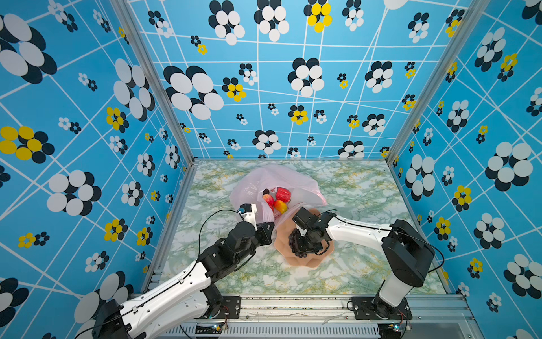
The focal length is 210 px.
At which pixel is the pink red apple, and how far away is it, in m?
(267, 198), 0.996 m
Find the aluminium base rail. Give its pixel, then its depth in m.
(262, 316), 0.736 m
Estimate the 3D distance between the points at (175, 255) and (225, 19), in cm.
94.1
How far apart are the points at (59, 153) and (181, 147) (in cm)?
66.0
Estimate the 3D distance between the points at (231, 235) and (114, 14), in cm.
82.8
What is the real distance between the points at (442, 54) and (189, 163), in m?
1.322
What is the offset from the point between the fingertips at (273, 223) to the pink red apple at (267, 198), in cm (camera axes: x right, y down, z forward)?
-3.0, -6.9, 23.8
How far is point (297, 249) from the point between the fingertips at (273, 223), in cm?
13.4
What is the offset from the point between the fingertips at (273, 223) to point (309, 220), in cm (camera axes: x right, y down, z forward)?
12.7, -1.9, -4.5
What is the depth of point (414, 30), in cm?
76.9
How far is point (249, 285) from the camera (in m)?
0.803
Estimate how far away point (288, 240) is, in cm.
89.5
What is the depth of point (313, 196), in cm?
80.2
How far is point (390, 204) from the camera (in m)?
1.032
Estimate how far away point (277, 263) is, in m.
0.854
